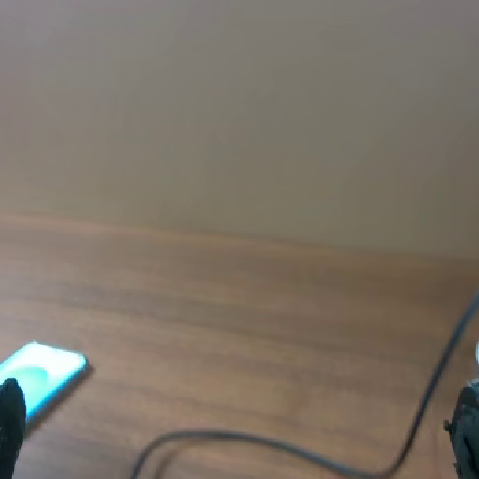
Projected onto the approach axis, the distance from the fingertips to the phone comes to 229 mm.
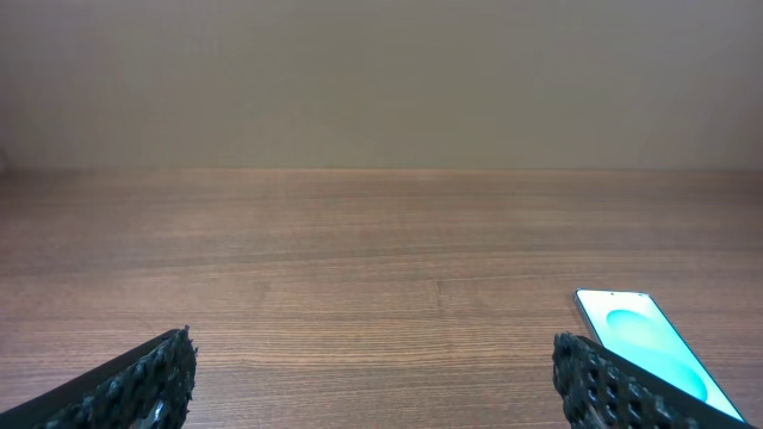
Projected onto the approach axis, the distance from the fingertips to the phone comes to 180 mm.
